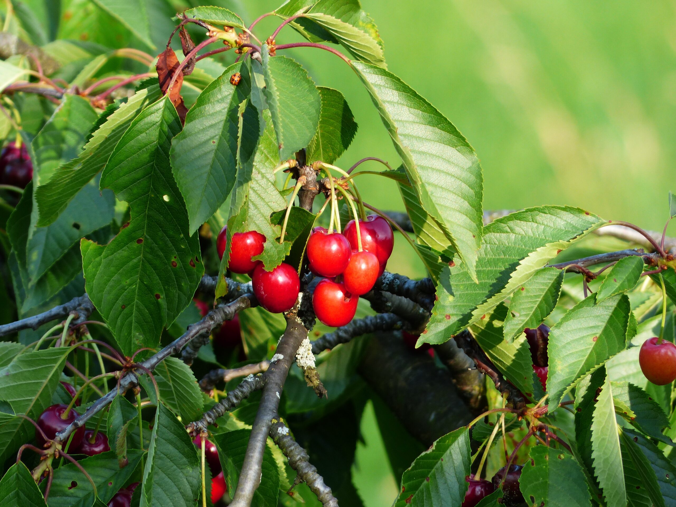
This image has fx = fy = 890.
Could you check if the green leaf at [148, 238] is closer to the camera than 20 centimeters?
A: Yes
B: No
B

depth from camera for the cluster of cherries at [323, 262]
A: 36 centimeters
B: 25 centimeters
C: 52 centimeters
A

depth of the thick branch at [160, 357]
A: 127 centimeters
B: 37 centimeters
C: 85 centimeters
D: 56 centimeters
B

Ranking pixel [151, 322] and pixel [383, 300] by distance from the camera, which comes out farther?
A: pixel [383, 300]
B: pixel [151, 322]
A

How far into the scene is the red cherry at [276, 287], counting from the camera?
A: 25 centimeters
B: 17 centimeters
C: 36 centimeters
C

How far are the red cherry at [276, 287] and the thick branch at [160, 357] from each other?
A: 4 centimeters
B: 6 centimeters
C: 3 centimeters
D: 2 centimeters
B

